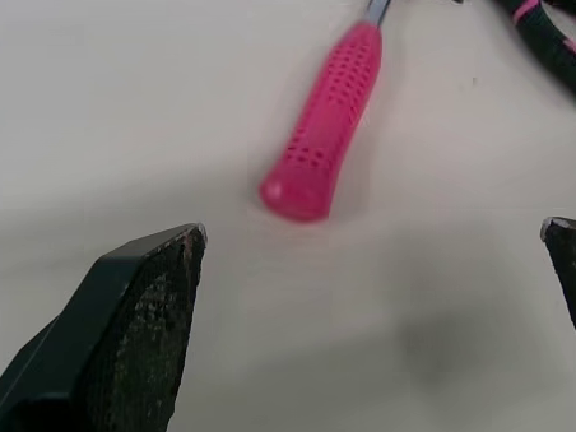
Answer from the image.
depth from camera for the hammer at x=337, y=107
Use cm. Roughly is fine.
17 centimeters.

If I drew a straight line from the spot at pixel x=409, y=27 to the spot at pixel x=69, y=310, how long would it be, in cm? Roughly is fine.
20 centimeters.

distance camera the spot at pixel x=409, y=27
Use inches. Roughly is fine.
9 inches.

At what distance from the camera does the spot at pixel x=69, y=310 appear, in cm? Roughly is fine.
7 centimeters.

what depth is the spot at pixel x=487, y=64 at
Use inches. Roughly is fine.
8 inches.

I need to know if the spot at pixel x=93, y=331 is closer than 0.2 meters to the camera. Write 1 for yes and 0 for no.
1

